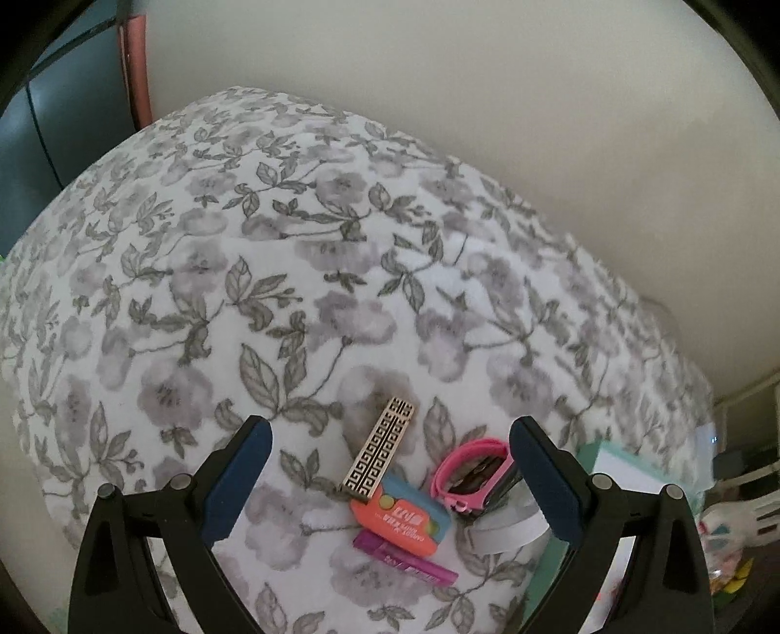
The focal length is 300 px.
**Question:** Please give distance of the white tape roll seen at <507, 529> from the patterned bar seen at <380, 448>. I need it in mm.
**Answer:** 104

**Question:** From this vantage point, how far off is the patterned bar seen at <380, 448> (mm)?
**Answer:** 182

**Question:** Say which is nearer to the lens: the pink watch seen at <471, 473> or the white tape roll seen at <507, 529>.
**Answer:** white tape roll

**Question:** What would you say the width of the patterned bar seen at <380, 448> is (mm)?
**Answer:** 20

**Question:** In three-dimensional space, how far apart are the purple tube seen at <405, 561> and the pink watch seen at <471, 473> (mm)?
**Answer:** 84

